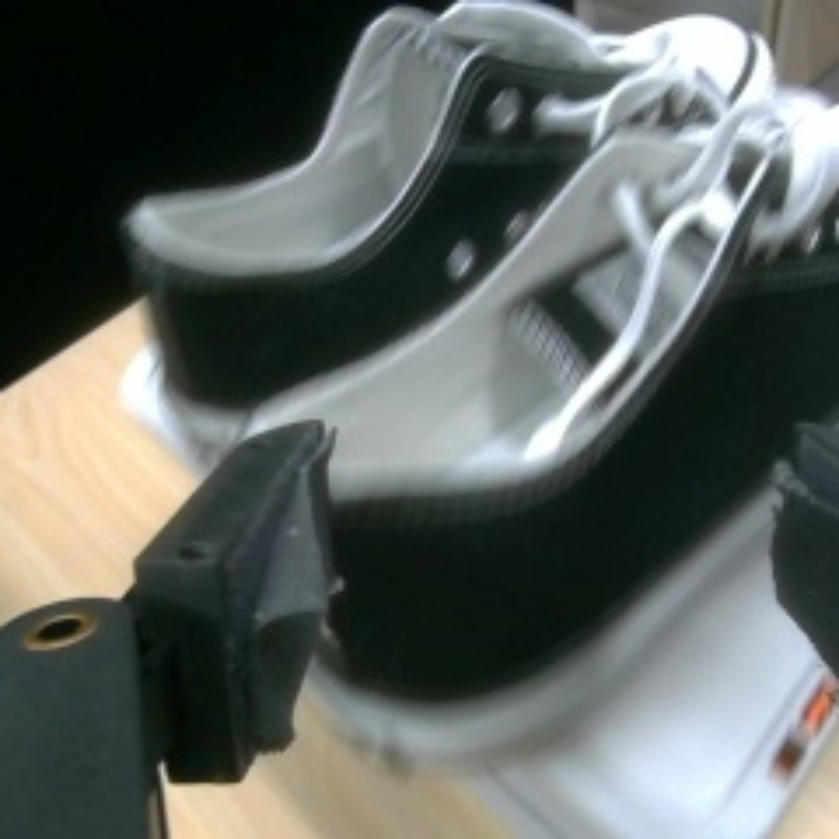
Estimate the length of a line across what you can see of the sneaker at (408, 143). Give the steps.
Actual size ~ 7.1 cm
Opposite edges: (352, 61), (492, 266)
Size in the image = sqrt((492 - 352)**2 + (266 - 61)**2) = 248 px
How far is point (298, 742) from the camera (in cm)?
34.9
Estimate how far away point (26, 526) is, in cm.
45.9
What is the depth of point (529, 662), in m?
0.19
